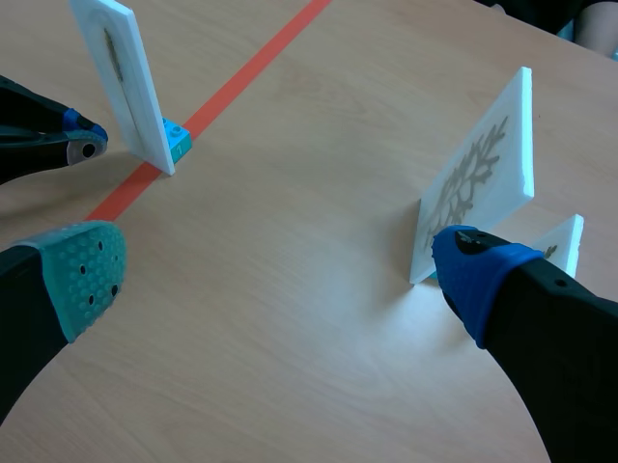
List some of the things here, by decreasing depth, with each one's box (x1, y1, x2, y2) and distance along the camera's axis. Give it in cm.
1. red tape strip: [85, 0, 331, 221], 33.7 cm
2. teal plastic block: [163, 118, 192, 164], 33.7 cm
3. white square panel: [70, 0, 175, 175], 22.2 cm
4. white square panel: [410, 68, 534, 284], 21.7 cm

